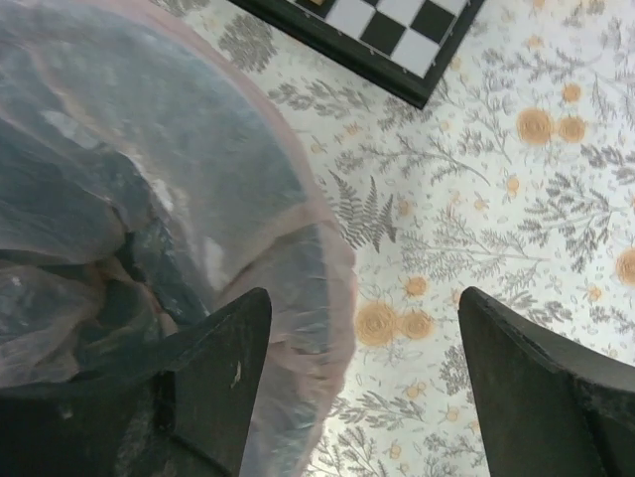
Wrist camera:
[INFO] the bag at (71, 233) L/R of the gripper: left
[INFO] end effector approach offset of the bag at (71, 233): 0.098 metres
